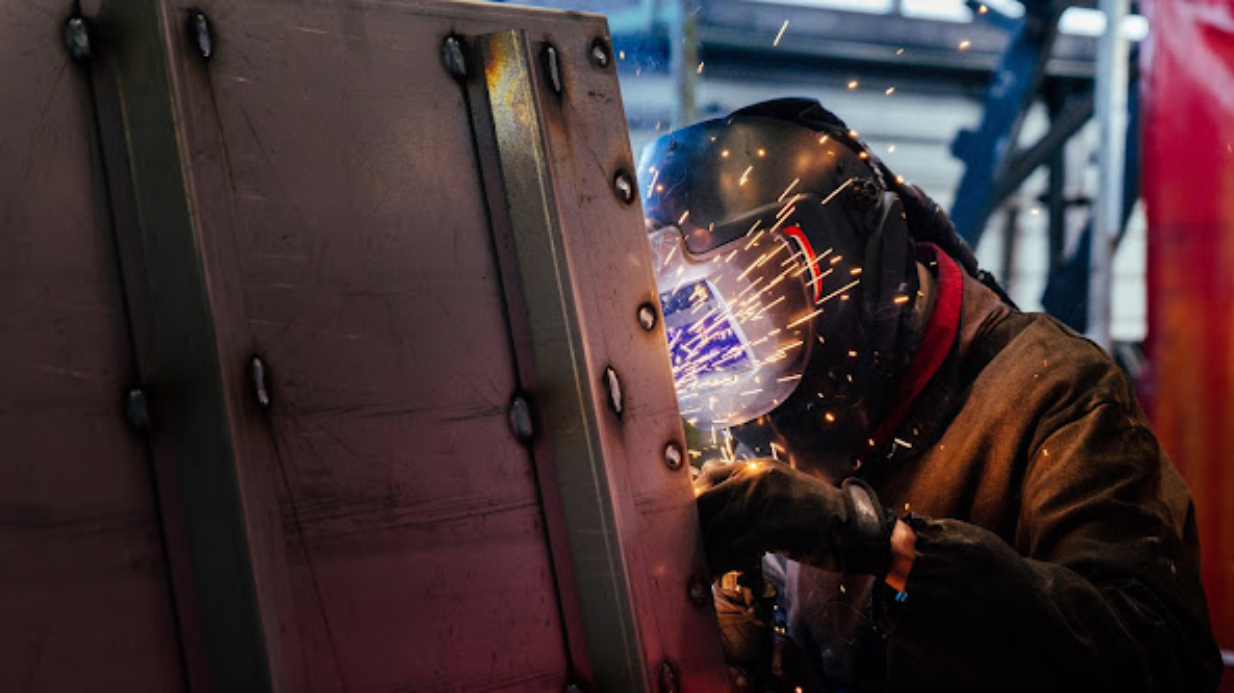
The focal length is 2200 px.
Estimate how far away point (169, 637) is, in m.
1.419
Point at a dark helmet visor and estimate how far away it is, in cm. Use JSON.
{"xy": [735, 323], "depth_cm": 200.6}
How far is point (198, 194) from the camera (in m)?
1.468
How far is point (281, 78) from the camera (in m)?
1.516
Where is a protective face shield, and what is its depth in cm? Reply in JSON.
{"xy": [781, 279], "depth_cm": 199.2}
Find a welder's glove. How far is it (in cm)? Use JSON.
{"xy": [789, 519], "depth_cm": 172.8}
